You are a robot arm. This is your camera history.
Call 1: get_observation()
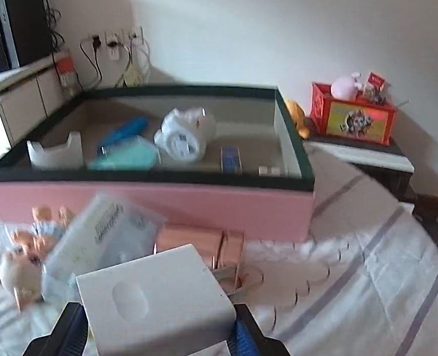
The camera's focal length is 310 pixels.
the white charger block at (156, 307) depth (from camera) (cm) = 9.6
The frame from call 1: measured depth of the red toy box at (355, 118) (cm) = 114.5
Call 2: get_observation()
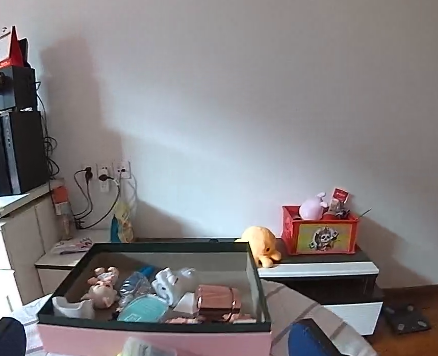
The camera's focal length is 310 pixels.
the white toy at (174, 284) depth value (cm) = 41.6
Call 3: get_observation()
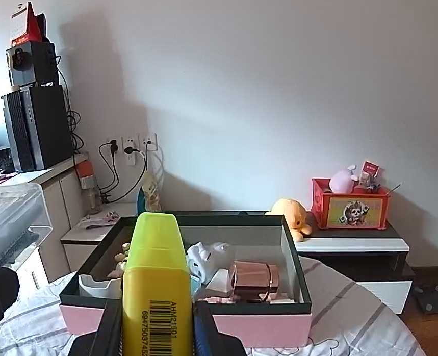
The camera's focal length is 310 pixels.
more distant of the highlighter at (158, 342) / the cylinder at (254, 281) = cylinder
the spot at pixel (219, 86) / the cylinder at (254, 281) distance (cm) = 116.7
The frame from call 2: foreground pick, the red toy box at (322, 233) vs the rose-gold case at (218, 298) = rose-gold case
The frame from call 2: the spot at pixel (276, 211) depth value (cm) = 149.8
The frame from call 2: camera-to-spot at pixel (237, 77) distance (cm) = 140.5
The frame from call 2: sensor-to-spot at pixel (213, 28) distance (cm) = 136.9
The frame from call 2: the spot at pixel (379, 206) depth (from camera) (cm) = 149.8
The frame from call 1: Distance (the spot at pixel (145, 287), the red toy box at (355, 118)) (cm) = 121.9
